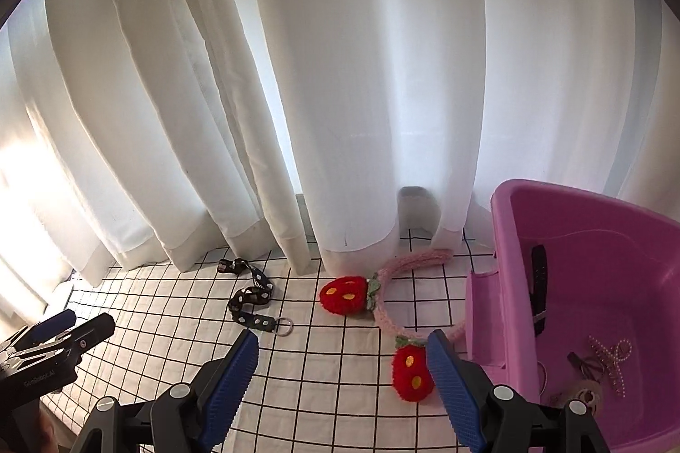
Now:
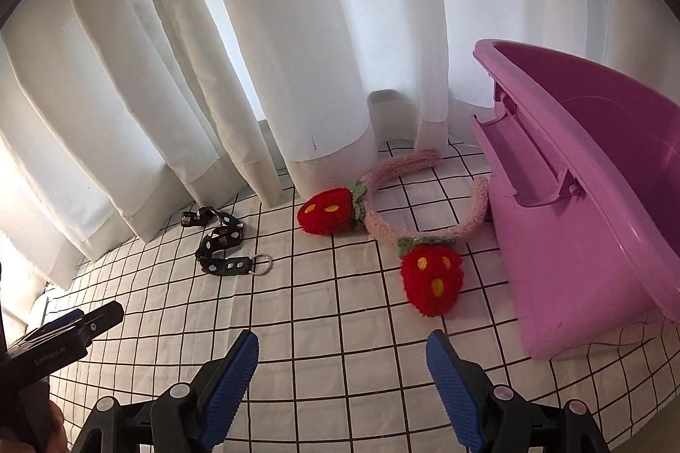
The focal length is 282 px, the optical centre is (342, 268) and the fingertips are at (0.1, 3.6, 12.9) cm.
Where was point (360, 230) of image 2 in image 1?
[369, 316]
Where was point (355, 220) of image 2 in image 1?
[366, 309]
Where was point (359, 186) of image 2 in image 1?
[375, 280]
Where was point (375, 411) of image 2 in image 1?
out of view
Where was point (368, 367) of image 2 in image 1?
[353, 428]
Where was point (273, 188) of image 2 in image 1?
[303, 260]
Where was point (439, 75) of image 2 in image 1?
[464, 189]
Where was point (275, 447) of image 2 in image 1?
out of view
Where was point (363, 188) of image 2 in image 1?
[378, 284]
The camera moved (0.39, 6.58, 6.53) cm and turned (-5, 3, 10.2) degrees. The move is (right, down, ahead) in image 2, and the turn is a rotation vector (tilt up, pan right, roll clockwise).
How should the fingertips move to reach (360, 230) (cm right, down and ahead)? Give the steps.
Same point in image 1: (369, 316)
Lens distortion: small
Corrected for the turn = (369, 316) rotated by (5, -3, -10.2) degrees = (360, 287)
Shift in y = 287 - 230 = 57 px
Pixels from centre = 287 - 268 = 19 px
Depth = (focal length * move down - pixels from centre * move ahead) / shift = (282 * 6.58 - 19 * 6.53) / 57 = (1855.56 - 124.07) / 57 = 1731.49 / 57 = 30.4 cm
Right of the camera = (x - centre x) * depth / focal length = (360 - 342) * 30.4 / 282 = 1.9 cm
Down from the camera = (y - centre y) * depth / focal length = (230 - 268) * 30.4 / 282 = -4.1 cm
Offset = (right, down, depth) - fingertips = (1.9, -4.1, 30.4) - (0.1, 3.6, 12.9) = (1.8, -7.7, 17.5) cm
Between the fingers? no
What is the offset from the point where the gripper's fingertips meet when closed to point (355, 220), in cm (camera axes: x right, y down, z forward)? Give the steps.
Same point in image 1: (366, 309)
Lens distortion: small
Corrected for the turn = (366, 309) rotated by (5, -3, -10.2) degrees = (356, 281)
Shift in y = 281 - 220 = 61 px
Pixels from centre = 281 - 268 = 13 px
Depth = (focal length * move down - pixels from centre * move ahead) / shift = (282 * 6.58 - 13 * 6.53) / 61 = (1855.56 - 84.89) / 61 = 1770.67 / 61 = 29.0 cm
Right of the camera = (x - centre x) * depth / focal length = (355 - 342) * 29.0 / 282 = 1.3 cm
Down from the camera = (y - centre y) * depth / focal length = (220 - 268) * 29.0 / 282 = -4.9 cm
Offset = (right, down, depth) - fingertips = (1.3, -4.9, 29.0) - (0.1, 3.6, 12.9) = (1.2, -8.5, 16.1) cm
Between the fingers? no
